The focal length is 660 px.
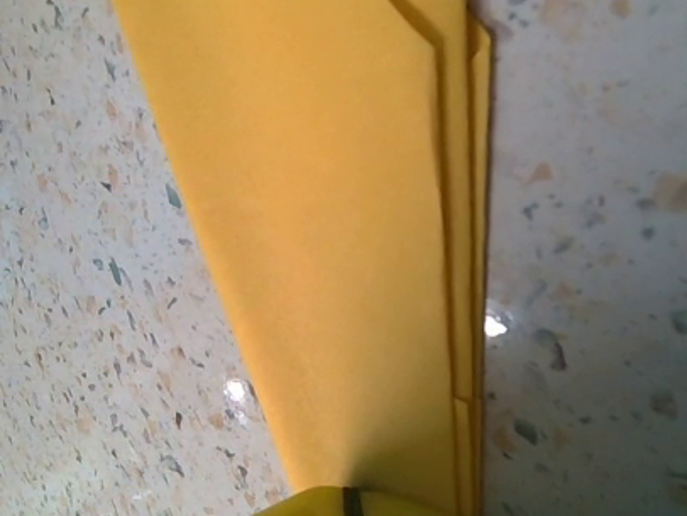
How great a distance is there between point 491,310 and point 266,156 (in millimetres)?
34

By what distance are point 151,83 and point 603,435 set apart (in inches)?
2.95

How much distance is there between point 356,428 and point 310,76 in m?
0.04

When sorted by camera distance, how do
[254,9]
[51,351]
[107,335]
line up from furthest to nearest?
1. [51,351]
2. [107,335]
3. [254,9]

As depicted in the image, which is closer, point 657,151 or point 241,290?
point 657,151

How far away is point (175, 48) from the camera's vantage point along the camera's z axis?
0.09 meters

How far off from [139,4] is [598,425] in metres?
0.08

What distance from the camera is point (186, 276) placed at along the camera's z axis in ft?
0.35

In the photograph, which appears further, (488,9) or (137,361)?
(137,361)

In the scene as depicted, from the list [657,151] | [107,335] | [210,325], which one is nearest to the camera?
[657,151]

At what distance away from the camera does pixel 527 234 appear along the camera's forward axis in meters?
0.07

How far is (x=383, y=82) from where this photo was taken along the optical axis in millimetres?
69

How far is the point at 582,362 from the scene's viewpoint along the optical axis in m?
0.07

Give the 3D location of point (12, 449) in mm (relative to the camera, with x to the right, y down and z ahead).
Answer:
(-95, 55, 189)

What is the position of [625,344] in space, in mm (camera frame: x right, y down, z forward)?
(26, 8, 61)

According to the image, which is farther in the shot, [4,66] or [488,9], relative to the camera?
[4,66]

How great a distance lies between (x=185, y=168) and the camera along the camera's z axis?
0.10 m

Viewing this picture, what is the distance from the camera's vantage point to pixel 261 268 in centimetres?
9.0

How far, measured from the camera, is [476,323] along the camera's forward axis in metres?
0.07

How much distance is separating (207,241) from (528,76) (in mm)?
53

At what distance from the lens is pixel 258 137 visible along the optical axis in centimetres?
8.4

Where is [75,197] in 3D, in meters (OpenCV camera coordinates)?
(-0.051, -0.012, 0.126)

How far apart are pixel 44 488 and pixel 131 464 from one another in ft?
0.19
